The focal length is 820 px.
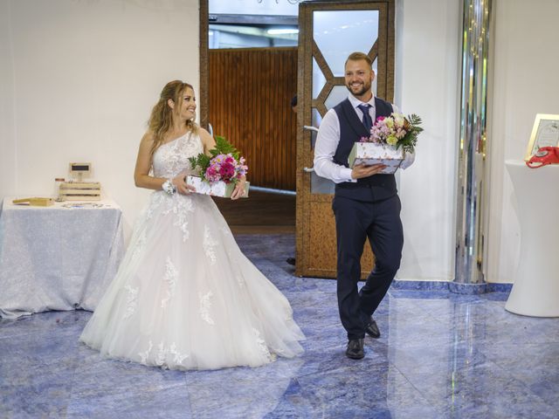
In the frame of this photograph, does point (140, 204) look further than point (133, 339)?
Yes

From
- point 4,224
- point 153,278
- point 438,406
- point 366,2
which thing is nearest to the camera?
point 438,406

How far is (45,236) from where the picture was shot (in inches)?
229

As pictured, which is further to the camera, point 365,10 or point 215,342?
point 365,10

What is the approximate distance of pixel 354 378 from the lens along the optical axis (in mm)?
4426

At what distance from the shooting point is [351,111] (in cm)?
468

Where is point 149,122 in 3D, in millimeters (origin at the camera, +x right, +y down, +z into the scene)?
(-810, -543, 5094)

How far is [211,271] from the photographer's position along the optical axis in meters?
4.75

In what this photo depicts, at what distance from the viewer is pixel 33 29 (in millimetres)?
6355

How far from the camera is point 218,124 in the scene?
1612 centimetres

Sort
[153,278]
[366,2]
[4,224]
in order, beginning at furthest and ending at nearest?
[366,2], [4,224], [153,278]

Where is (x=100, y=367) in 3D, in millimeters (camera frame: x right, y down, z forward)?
(-997, 885, 4555)

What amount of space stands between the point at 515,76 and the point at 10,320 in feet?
14.2

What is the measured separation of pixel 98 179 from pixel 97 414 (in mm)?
2985

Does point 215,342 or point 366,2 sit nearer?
point 215,342

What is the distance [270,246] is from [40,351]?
169 inches

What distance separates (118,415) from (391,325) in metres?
2.37

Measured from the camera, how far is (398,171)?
6.83 metres

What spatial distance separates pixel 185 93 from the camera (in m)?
4.93

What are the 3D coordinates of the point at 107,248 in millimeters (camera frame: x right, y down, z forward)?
(-1244, 282, 5914)

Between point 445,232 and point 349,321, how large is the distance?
2.30 meters

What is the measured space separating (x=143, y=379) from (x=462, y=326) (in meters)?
2.38

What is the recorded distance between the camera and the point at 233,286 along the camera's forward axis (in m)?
4.78
